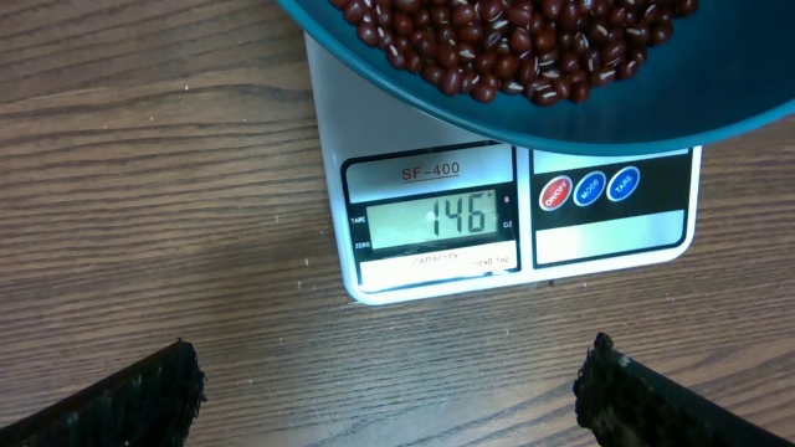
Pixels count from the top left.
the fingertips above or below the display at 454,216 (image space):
below
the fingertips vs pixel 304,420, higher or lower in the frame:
higher
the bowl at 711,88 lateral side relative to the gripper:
right
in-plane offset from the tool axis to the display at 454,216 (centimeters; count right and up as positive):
2.3, 0.4
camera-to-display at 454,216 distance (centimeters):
16.3
